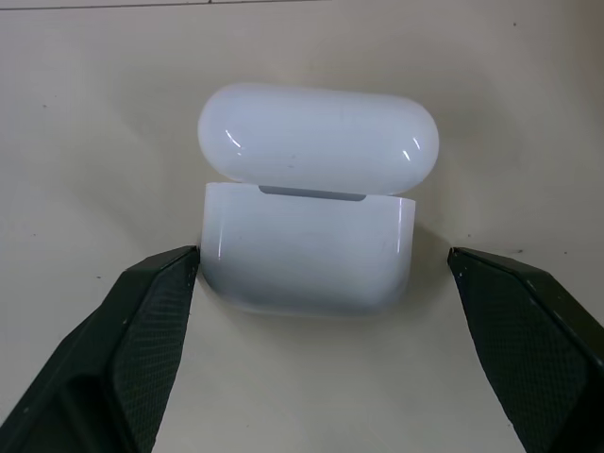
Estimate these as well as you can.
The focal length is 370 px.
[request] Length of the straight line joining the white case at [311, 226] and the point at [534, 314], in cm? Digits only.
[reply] 4.6
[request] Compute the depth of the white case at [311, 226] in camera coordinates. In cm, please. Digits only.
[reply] 8.3
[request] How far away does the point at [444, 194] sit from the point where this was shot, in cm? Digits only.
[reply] 9.8
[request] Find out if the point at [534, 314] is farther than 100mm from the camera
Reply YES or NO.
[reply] NO
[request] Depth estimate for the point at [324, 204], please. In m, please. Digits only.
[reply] 0.084
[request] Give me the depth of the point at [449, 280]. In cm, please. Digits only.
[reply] 9.8
